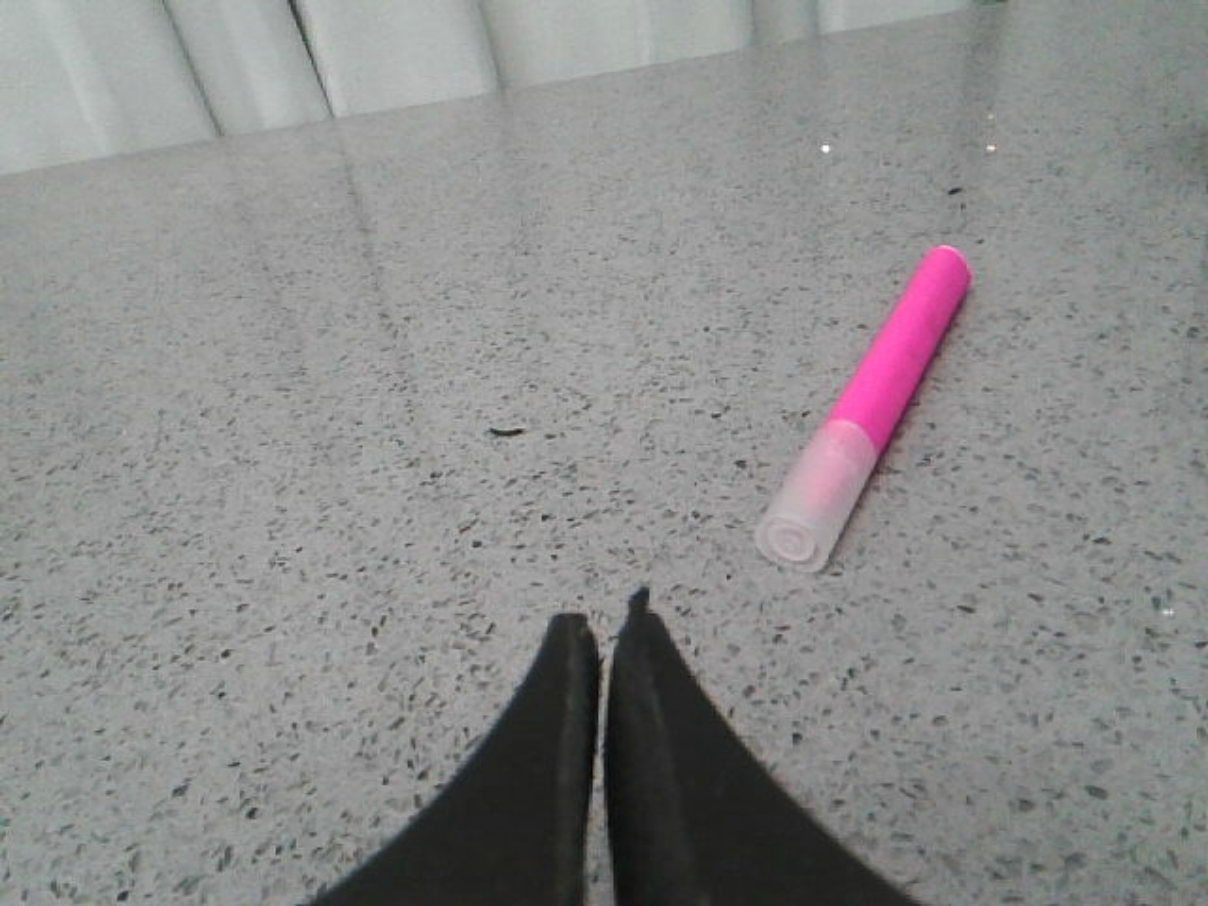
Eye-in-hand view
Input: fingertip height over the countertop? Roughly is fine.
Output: 5 cm
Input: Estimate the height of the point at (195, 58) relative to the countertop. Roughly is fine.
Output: 5 cm
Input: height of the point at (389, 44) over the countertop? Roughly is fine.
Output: 4 cm
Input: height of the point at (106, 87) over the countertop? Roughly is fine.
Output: 4 cm
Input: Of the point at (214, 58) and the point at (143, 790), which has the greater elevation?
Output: The point at (214, 58)
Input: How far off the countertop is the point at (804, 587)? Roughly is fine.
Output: 0 cm
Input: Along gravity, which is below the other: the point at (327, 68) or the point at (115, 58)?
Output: The point at (327, 68)
